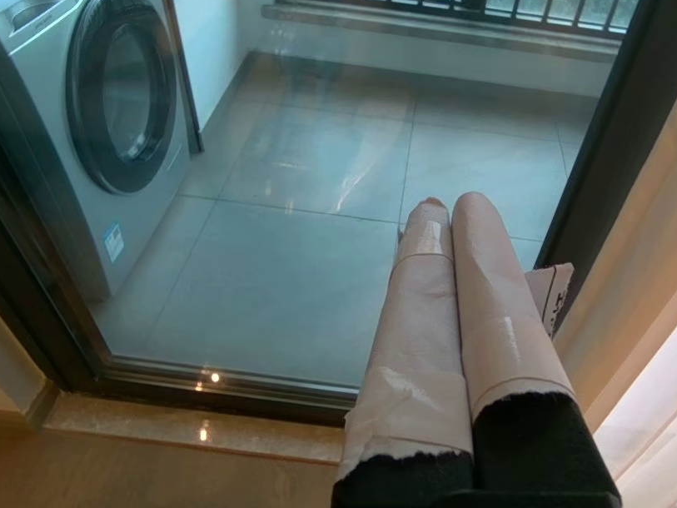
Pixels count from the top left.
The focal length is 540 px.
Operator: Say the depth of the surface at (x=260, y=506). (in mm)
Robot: I'd say 1159 millimeters.
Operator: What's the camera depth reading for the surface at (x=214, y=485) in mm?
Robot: The camera is 1188 millimeters from the surface at (x=214, y=485).
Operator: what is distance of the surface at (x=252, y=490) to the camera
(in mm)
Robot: Close to 1179 millimeters.
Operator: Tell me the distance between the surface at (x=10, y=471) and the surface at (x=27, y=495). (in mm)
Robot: approx 70 millimeters
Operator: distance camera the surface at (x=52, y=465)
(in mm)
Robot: About 1225 millimeters.
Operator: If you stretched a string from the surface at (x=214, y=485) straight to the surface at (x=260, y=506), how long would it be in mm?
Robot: That's roughly 110 millimeters.
